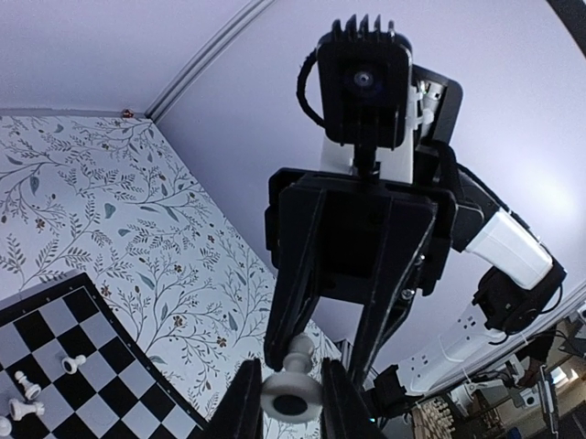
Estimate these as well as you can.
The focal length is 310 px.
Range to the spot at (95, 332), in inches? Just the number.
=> 10.1
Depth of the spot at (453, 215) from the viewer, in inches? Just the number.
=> 5.7
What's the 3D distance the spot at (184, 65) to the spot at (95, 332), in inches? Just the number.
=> 23.3
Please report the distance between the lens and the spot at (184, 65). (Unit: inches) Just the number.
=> 24.7
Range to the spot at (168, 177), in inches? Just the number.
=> 22.5
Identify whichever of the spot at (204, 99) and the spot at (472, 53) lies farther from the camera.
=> spot at (204, 99)
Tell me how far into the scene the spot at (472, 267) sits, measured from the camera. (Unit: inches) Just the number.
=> 24.4
